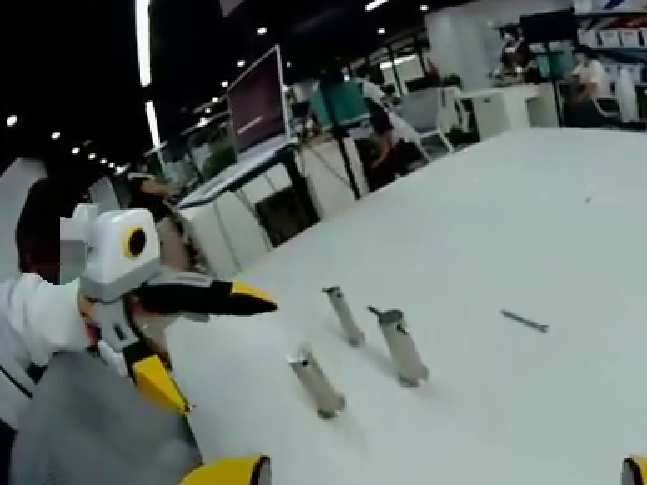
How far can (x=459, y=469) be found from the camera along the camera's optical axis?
0.17m

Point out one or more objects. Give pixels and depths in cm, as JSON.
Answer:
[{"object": "bare pin", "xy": [315, 384], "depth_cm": 25.3}, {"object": "loose cotter pin", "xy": [526, 322], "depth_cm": 26.1}]

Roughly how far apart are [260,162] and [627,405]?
30.07 inches

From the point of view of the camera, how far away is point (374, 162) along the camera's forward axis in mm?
2419

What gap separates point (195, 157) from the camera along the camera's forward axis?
5.10m

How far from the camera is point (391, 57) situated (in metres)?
5.52

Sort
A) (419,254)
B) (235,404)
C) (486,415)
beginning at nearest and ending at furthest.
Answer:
1. (486,415)
2. (235,404)
3. (419,254)

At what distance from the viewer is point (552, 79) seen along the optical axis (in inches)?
118.68

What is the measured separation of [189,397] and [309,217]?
2.479ft

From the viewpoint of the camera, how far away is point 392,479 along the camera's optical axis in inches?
7.51

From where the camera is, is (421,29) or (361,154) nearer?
(361,154)

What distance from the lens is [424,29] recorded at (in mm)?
5325

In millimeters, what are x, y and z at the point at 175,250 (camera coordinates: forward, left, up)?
(3635, 1624, -25)

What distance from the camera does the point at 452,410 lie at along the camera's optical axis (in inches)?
8.63

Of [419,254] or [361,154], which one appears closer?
[419,254]

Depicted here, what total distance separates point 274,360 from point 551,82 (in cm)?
411.2

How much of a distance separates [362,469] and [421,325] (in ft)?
0.51

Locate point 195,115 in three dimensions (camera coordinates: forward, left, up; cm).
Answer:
(510.4, 210.1, 200.9)
